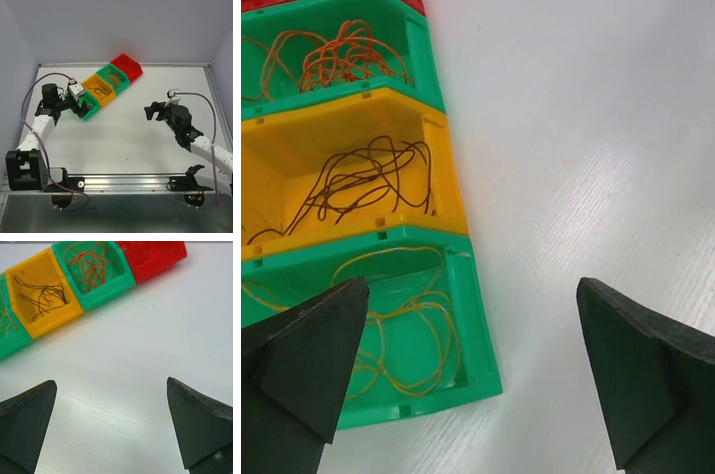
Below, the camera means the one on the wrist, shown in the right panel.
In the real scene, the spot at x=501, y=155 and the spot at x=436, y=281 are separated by 0.13 m, point to point.
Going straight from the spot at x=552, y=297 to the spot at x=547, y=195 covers 0.09 m.
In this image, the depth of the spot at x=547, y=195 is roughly 0.34 m.
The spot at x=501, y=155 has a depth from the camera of 0.36 m.
